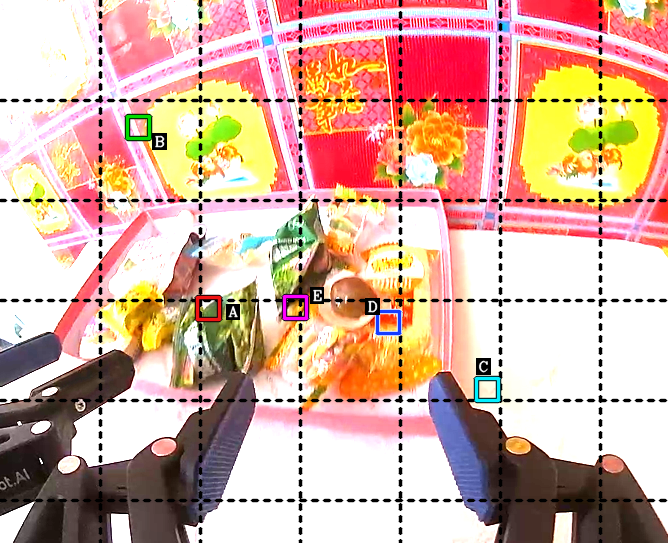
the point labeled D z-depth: 17.5 cm
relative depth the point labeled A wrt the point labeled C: 3.2 cm
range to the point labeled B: 24.3 cm
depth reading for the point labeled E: 20.0 cm
